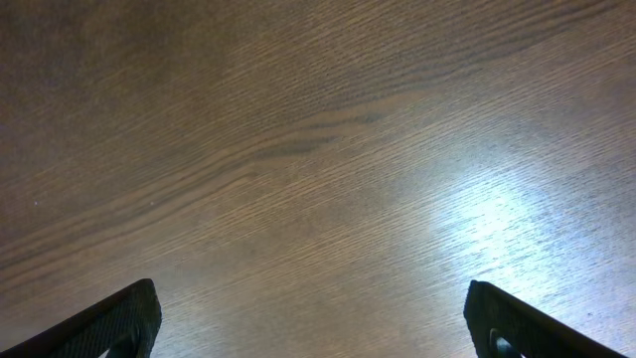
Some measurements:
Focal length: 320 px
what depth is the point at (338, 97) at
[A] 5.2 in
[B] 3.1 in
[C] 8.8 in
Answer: C
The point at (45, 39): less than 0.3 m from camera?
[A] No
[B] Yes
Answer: B
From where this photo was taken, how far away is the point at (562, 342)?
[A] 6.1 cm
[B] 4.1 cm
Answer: A
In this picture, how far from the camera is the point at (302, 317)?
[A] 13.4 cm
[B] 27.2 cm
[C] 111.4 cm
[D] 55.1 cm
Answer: B
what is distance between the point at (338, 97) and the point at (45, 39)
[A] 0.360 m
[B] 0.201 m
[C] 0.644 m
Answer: B
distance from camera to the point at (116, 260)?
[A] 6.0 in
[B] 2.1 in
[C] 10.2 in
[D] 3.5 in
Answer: C
